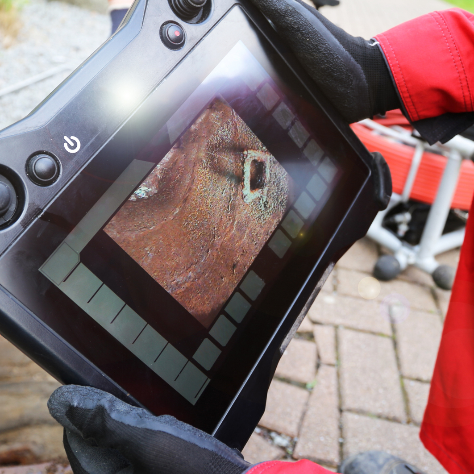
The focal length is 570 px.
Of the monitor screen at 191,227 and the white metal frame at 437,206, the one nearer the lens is the monitor screen.
